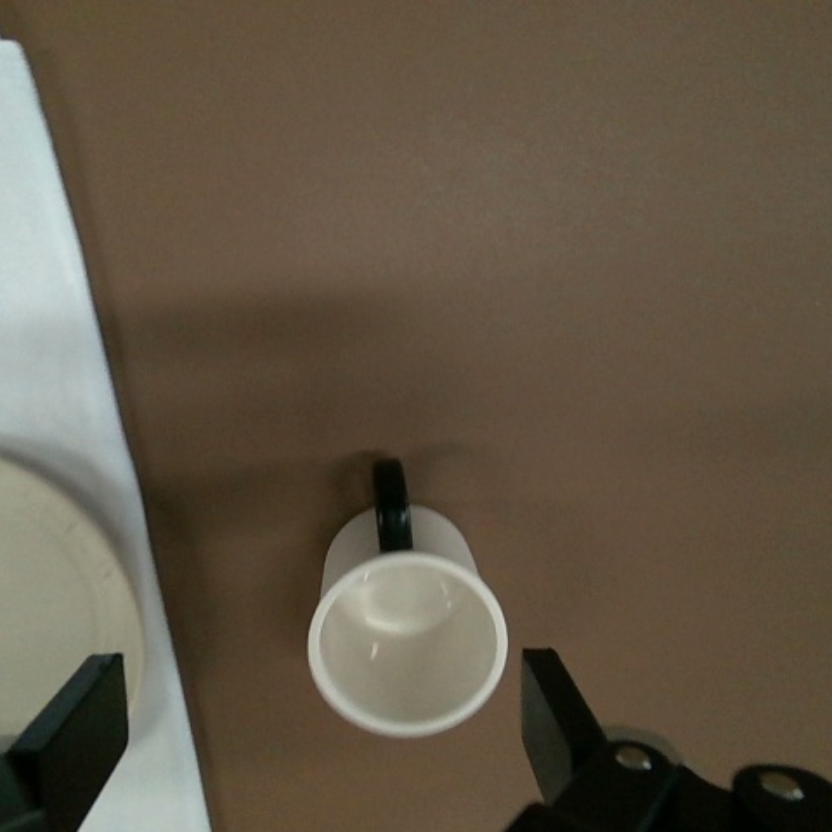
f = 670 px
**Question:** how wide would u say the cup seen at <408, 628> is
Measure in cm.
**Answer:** 10.0cm

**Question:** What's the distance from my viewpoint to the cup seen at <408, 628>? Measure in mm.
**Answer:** 398mm

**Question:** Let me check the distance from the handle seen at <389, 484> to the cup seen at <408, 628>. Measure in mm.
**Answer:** 102mm

